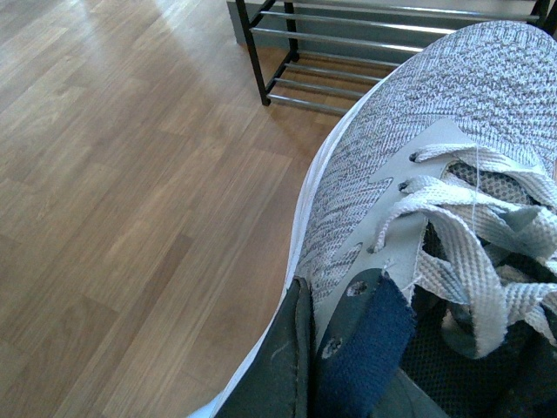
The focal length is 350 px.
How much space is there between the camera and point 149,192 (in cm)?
76.6

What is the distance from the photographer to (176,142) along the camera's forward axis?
2.749ft

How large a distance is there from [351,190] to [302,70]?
86.6 cm

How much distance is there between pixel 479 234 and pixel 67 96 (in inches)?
48.19

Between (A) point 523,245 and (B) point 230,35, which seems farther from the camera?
(B) point 230,35

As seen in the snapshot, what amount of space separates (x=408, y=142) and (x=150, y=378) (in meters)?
0.579

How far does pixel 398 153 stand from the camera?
11.0cm

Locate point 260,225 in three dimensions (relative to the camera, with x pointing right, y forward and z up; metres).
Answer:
(-0.034, 0.672, -0.025)

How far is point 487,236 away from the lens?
0.268ft

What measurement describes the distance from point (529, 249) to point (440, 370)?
0.039 m

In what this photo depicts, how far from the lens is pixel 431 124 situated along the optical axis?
0.115 metres

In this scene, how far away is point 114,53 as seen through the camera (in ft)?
3.695

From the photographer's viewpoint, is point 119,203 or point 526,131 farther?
point 119,203

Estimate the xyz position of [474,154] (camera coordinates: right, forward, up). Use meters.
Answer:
(0.053, 0.093, 0.016)

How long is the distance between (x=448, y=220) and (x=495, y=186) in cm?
2.7

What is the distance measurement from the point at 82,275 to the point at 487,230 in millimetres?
746

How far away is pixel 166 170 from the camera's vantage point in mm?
792

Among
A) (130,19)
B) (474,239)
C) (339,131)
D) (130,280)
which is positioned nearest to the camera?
(474,239)

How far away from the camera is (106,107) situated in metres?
0.966

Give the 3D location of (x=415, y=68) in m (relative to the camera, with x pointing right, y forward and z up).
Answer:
(0.055, 0.138, 0.058)

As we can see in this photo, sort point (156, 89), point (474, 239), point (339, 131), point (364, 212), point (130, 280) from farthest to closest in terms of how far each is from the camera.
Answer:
point (156, 89), point (130, 280), point (339, 131), point (364, 212), point (474, 239)

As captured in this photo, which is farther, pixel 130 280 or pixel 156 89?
pixel 156 89

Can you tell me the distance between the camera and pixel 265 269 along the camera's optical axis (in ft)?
2.015
